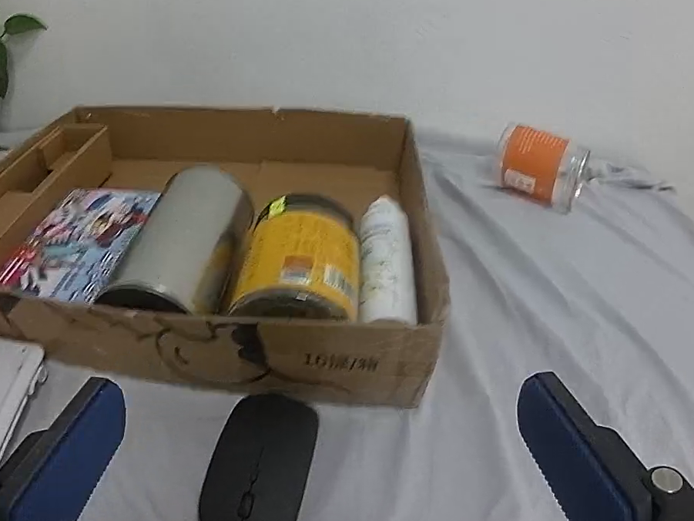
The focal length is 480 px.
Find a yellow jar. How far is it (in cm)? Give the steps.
Location: (300, 257)
Edges: (244, 255), (359, 259)
Size in pixels = √((359 − 244)² + (259 − 255)²) = 115 px
True size ≈ 6.8 cm
Distance from the camera = focal length × true size / size in pixels = 480 × 6.8 / 115 = 28.4 cm
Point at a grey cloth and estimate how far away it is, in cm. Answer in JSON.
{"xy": [588, 322], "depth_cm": 34.0}
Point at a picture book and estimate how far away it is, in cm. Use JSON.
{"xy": [84, 245], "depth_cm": 35.8}
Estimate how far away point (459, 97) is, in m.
0.64
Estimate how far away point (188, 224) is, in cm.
30.5
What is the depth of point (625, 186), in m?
0.55
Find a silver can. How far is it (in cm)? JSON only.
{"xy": [188, 241], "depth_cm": 29.2}
